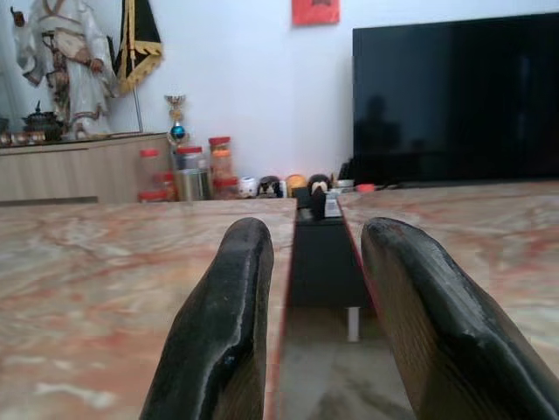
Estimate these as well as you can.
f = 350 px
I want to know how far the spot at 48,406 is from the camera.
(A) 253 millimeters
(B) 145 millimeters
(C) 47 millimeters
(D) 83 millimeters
(A) 253 millimeters
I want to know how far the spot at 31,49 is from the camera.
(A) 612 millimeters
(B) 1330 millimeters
(B) 1330 millimeters
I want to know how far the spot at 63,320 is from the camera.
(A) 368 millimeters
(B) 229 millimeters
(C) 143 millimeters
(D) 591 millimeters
(A) 368 millimeters
